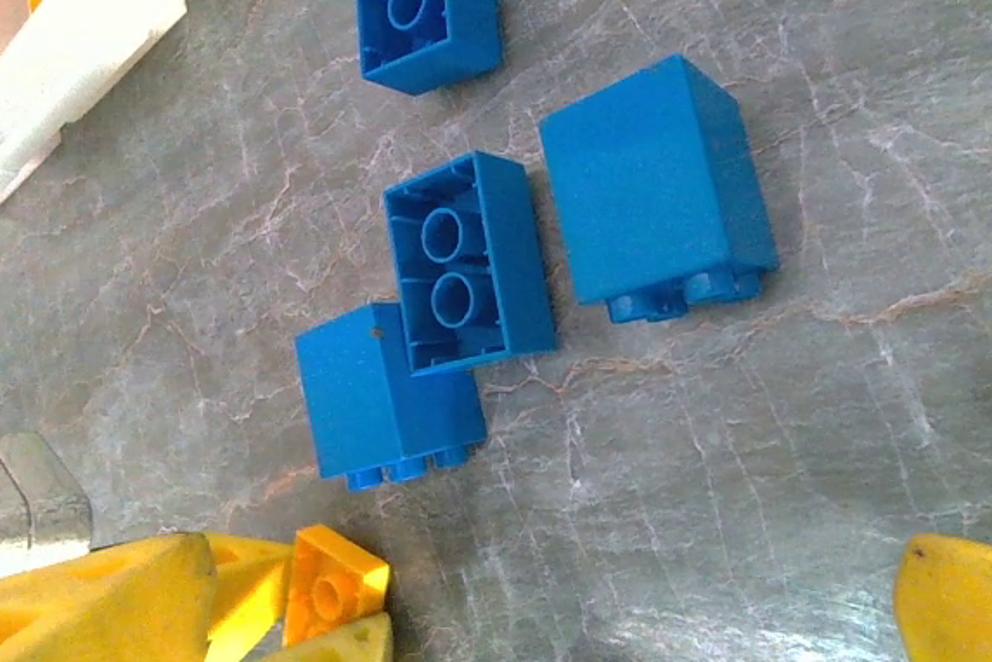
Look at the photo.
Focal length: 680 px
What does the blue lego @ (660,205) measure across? About 1.6 inches.
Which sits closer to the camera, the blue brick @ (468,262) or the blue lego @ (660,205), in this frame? The blue lego.
